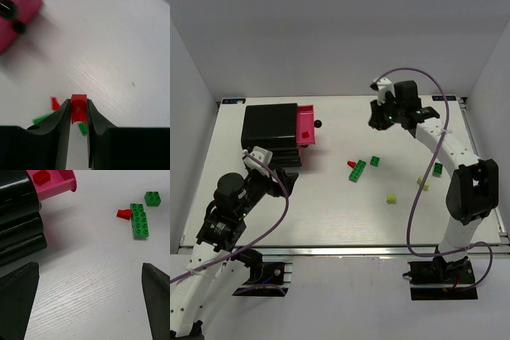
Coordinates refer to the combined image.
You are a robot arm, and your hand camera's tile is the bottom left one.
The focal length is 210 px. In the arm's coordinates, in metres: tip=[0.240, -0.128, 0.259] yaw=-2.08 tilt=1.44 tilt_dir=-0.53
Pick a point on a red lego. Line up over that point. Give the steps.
Red lego: pixel (41, 176)
Where the gripper would land: (74, 328)
Offset right in the image ≈ -0.072 m
Offset up in the image ≈ 0.209 m
Image right, in the arm's axes = (cos(yaw), sin(yaw)) = (cos(-2.08), sin(-2.08)) = (-0.487, -0.873)
Image up, in the arm's axes = (-sin(yaw), cos(yaw)) = (0.873, -0.487)
Move = offset right × image right + offset up × image up = -0.072 × (-0.487, -0.873) + 0.209 × (0.873, -0.487) = (0.218, -0.039) m
Target = tip + move = (0.240, -0.128) + (0.218, -0.039) = (0.458, -0.167) m
Distance to move = √(0.218² + (-0.039)²) = 0.221 m
Lined up already (within 0.02 m)? 0.221 ≥ 0.02, so no
